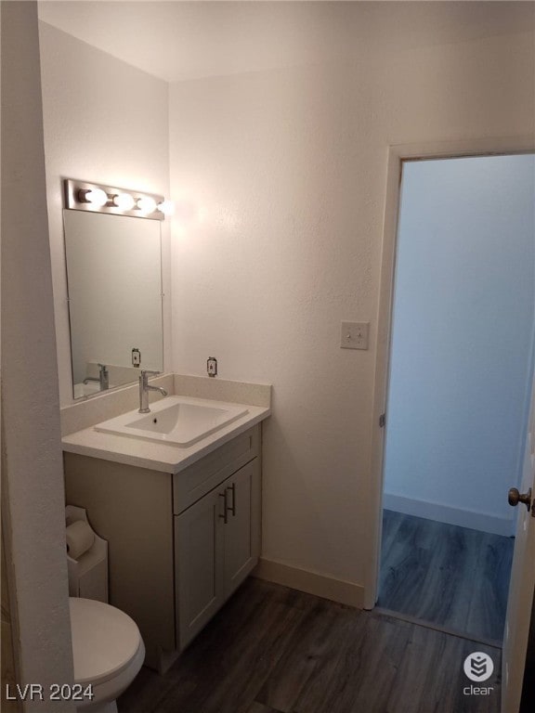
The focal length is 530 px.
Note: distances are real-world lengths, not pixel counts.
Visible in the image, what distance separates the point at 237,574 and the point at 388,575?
0.83 m

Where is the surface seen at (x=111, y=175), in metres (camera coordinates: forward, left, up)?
(2.31, 0.68, 0.79)

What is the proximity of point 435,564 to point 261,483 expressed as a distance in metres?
1.07

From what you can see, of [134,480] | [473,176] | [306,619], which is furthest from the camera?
[473,176]

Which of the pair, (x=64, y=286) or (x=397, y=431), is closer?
(x=64, y=286)

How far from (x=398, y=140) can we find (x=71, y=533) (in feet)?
6.68

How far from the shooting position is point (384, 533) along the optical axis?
3180 mm

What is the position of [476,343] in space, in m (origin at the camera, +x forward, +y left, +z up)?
(3.10, -1.22, 0.08)

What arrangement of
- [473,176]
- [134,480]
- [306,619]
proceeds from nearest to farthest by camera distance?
1. [134,480]
2. [306,619]
3. [473,176]

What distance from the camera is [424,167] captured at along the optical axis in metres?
3.10

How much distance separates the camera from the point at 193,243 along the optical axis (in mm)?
2654

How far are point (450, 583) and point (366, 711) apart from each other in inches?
37.7

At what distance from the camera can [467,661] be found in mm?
2184

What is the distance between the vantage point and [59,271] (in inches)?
83.6

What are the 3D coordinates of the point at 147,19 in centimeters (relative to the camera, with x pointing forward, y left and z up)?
(185, 42, 117)

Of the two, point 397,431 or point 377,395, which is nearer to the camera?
point 377,395

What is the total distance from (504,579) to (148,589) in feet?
5.99

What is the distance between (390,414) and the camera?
342 centimetres

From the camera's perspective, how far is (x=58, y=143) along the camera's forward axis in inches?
80.0

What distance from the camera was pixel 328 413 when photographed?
8.09 ft

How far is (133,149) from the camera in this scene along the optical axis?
240cm

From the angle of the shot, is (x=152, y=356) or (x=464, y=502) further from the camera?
(x=464, y=502)

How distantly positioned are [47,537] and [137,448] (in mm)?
1216
